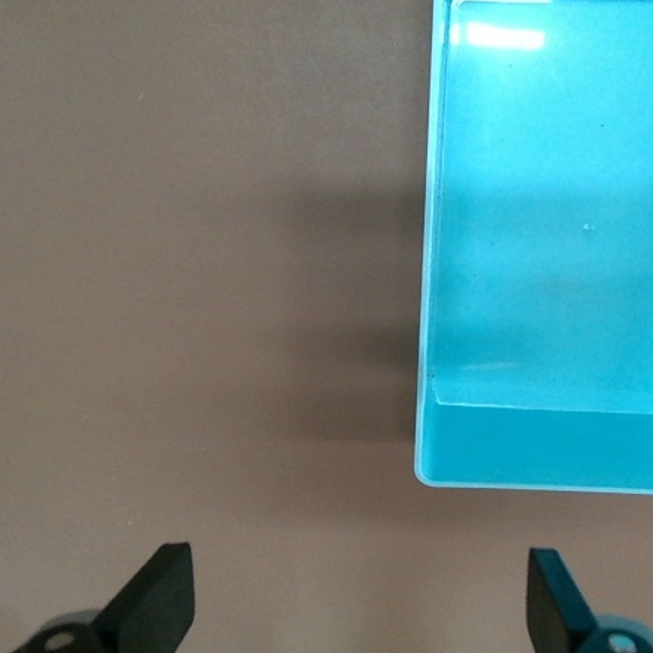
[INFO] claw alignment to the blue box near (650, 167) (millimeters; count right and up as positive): (187, 163)
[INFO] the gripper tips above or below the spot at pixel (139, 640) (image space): above
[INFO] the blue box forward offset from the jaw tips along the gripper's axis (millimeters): 253
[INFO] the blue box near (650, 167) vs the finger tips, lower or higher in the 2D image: higher
